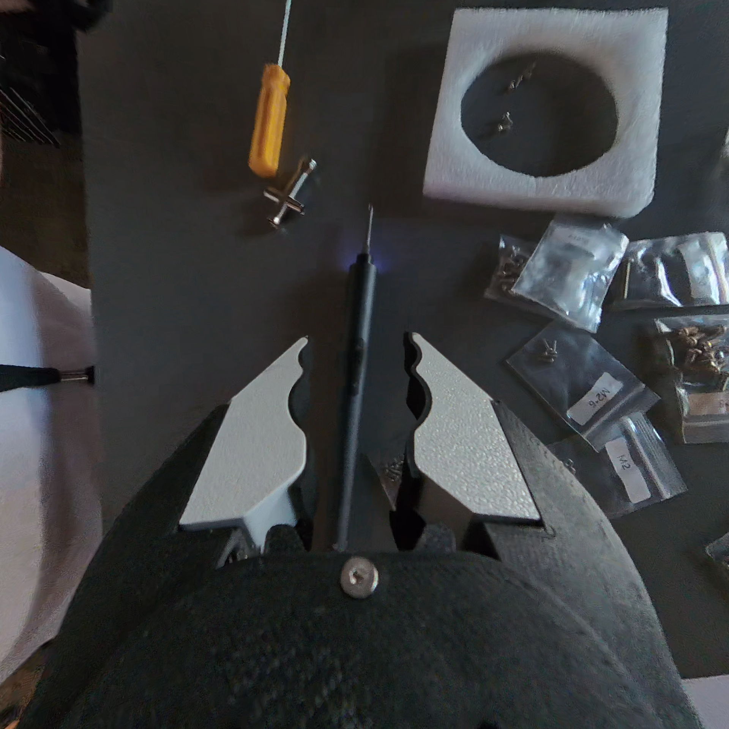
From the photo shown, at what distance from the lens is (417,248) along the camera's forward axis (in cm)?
17.9

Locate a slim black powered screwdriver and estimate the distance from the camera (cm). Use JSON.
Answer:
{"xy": [353, 395], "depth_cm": 15.3}

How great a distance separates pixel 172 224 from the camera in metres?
0.198

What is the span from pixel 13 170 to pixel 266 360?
85.35 inches

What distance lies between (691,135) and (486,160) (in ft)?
0.385

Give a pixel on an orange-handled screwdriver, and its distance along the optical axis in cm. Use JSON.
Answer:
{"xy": [268, 122], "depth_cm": 18.4}

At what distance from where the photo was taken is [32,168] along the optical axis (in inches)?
54.85

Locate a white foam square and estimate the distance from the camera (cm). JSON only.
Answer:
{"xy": [473, 166], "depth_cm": 16.8}

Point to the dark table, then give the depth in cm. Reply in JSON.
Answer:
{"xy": [177, 276], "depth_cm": 19.2}

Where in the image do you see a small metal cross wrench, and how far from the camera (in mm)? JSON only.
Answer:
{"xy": [290, 197], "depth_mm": 183}

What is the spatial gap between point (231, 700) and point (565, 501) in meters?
0.067

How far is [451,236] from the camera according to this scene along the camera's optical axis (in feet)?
0.582

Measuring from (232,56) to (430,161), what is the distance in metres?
0.169

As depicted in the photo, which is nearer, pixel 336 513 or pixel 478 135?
pixel 336 513

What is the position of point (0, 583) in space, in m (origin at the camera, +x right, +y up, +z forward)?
(-0.193, -0.116, 0.162)

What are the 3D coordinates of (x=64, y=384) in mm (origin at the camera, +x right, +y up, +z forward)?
(-207, -14, 211)

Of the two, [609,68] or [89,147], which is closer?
[609,68]

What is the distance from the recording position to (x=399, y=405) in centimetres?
16.6

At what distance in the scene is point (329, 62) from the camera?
0.205m

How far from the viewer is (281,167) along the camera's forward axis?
196 millimetres

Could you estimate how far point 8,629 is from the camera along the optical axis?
0.165 m

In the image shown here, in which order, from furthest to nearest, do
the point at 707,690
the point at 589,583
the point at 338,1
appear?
the point at 338,1 > the point at 707,690 > the point at 589,583
